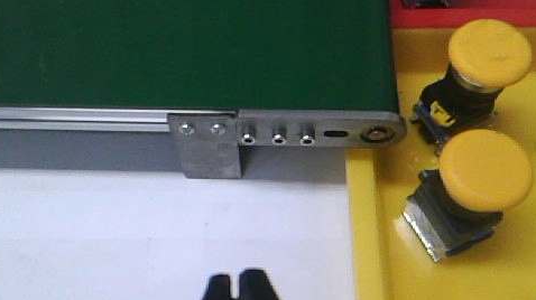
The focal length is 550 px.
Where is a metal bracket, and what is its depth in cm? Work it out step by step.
Pixel: (205, 138)
Edge pixels: (177, 146), (237, 145)
Apparent span = √((237 − 177)² + (146 − 145)²) = 60 px
Actual span ≈ 3.2 cm
Distance = focal length × actual span / apparent span = 550 × 3.2 / 60 = 29.3 cm
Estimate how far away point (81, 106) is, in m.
0.27
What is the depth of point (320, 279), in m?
0.30
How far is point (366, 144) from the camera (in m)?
0.28
